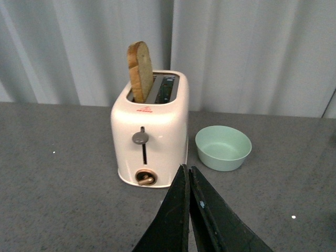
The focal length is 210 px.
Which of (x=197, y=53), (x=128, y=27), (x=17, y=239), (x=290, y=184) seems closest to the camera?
(x=17, y=239)

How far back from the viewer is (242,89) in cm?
61.2

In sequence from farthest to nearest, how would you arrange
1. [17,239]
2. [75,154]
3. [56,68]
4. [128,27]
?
[56,68] → [128,27] → [75,154] → [17,239]

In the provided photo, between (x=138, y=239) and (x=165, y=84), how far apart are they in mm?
289

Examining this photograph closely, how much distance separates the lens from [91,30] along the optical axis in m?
0.549

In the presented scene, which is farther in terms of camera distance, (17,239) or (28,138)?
(28,138)

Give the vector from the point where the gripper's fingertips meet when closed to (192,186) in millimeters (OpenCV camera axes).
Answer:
(1, 1, -20)

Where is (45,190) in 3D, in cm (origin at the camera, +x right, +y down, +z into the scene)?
(-23.4, 11.7, 39.6)

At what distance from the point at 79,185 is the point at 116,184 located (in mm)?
72

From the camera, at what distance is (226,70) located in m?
0.584

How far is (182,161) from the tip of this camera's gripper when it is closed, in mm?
282

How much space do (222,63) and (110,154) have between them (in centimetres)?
38.1

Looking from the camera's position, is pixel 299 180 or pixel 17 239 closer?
pixel 17 239

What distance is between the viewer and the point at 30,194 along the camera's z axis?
1.271 ft

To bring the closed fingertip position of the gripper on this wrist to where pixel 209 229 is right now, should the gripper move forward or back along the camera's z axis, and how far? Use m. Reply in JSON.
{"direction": "back", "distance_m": 0.036}

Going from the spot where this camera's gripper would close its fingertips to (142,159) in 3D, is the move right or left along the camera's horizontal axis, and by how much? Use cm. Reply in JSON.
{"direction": "left", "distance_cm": 4.9}

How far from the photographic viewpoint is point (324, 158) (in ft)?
1.575

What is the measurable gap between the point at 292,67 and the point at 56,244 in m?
0.657

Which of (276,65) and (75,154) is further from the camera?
(276,65)

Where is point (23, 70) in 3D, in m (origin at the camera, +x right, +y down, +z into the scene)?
(-0.443, -0.181, 0.637)

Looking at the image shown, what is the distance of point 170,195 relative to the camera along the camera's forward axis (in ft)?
0.249

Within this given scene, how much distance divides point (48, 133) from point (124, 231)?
377 mm

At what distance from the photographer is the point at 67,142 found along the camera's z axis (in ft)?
1.722

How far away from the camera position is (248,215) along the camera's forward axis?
1.163 feet

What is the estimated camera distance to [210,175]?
43.2 centimetres

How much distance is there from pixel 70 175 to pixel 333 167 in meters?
0.566

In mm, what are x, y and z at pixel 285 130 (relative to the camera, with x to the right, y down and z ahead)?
(330, 4, 584)
